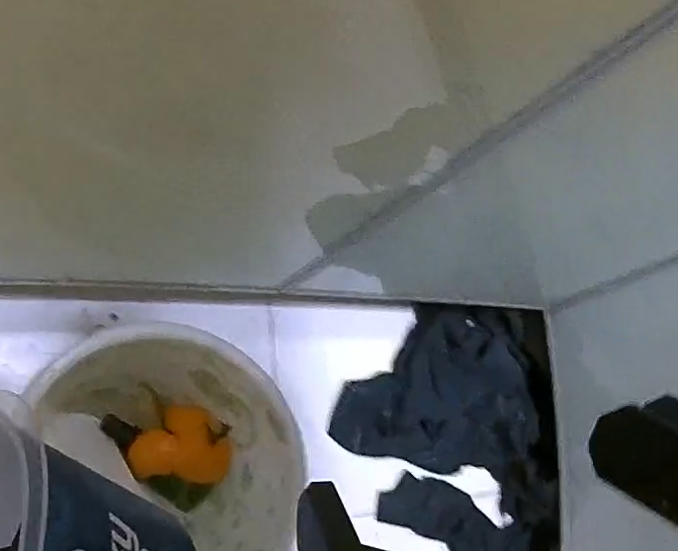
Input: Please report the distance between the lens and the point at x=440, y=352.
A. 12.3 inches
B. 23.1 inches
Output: B
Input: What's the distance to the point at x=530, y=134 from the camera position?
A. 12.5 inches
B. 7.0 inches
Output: A
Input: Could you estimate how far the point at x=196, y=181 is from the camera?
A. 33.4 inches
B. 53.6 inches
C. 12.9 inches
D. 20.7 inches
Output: C
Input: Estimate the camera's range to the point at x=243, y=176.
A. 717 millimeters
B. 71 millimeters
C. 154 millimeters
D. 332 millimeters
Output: D
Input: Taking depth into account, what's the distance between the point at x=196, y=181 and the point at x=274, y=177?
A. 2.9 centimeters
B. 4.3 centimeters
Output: B
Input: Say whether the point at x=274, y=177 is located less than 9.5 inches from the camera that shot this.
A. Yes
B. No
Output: B
